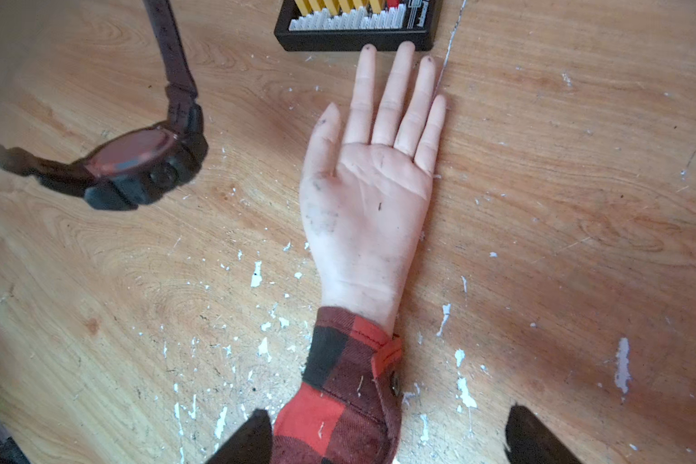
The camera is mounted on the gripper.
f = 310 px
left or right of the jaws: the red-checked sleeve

left

